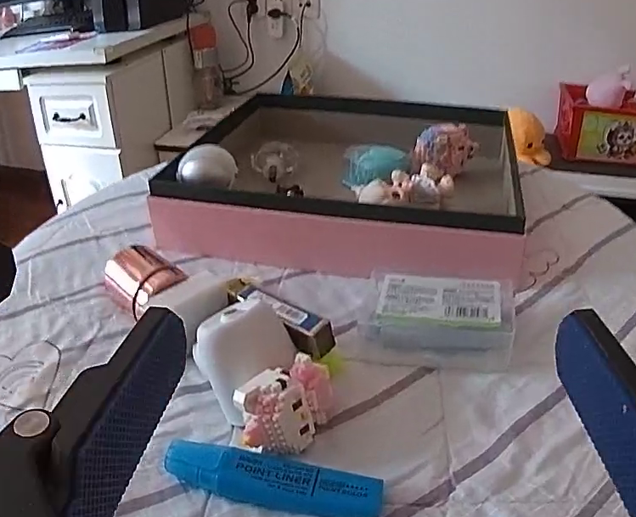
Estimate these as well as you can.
Operator: The spot at pixel 371,220 from the spot at pixel 44,24, distance?
A. 0.23 m
B. 1.70 m
C. 0.45 m
D. 0.87 m
Robot: B
Operator: Ranking the spot at pixel 476,492 and the spot at pixel 83,177 by distance from the camera, which comes out farther?
A. the spot at pixel 476,492
B. the spot at pixel 83,177
Robot: B
Operator: How far back from the lens is the spot at pixel 312,21?
A. 2.89 m
B. 0.37 m
C. 0.73 m
D. 1.45 m
Robot: D
Operator: From where the camera stands, is the spot at pixel 44,24 or the spot at pixel 371,220 closer?
A. the spot at pixel 44,24
B. the spot at pixel 371,220
Robot: B
Operator: Which one is farther, camera-wise: the spot at pixel 14,43 or the spot at pixel 431,238?
A. the spot at pixel 431,238
B. the spot at pixel 14,43
Robot: B
Operator: If you measured straight from the spot at pixel 312,21 to the spot at pixel 476,492 with a ruler, what would you get?
A. 2.75 m
B. 1.48 m
C. 5.11 m
Robot: B
Operator: What is the Euclidean distance between the spot at pixel 431,238 and the spot at pixel 83,177?
A. 0.63 m
B. 1.21 m
C. 0.33 m
Robot: B
